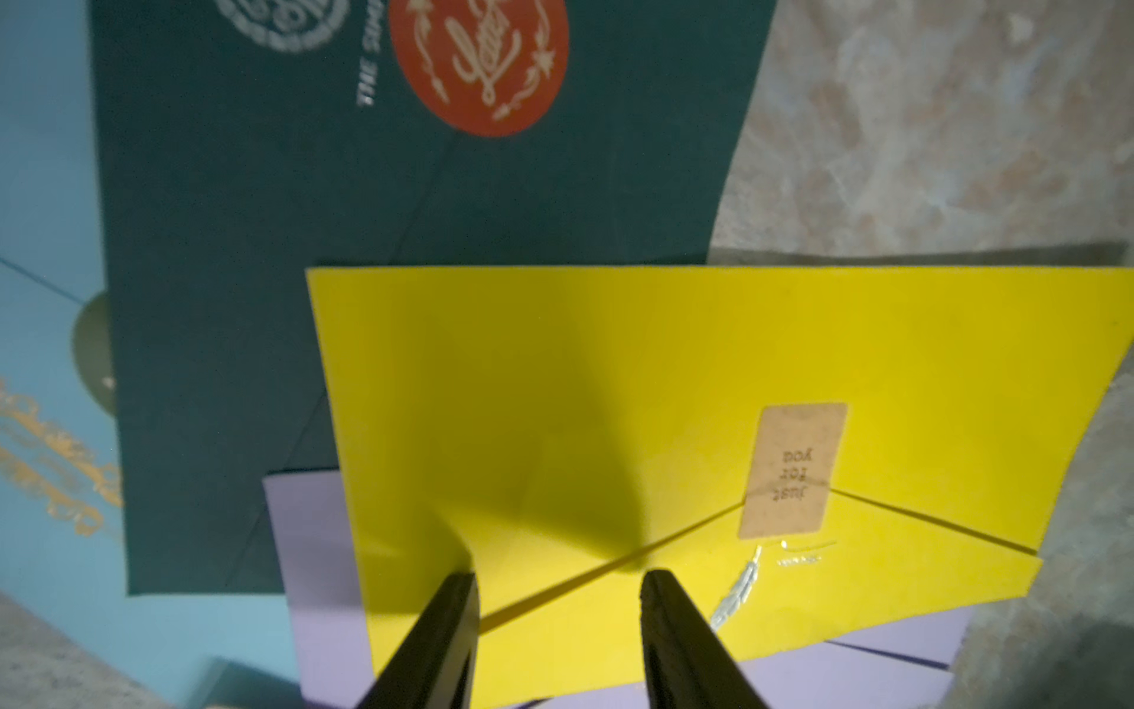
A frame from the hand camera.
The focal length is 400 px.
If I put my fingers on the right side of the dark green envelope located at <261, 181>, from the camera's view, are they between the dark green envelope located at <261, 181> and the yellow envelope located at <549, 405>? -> yes
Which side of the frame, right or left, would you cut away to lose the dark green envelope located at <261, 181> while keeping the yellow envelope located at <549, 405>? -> left
